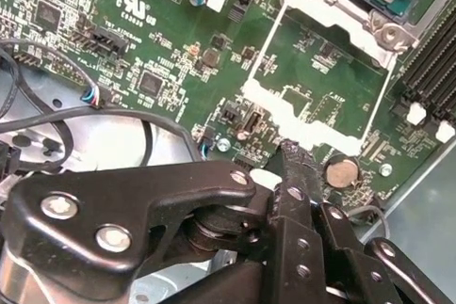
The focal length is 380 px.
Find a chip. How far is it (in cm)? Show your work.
Position in the image: (48, 15)
Opposite edges: (36, 13), (60, 19)
Apparent span = √((60 − 36)² + (19 − 13)²) = 25 px
Real span ≈ 1.2 cm
Depth = focal length × real span ÷ apparent span = 380 × 1.2 ÷ 25 = 18.2 cm
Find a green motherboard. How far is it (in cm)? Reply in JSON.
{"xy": [180, 69], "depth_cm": 20.1}
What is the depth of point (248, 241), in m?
0.113
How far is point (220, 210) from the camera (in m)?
0.110
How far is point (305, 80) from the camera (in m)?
0.202
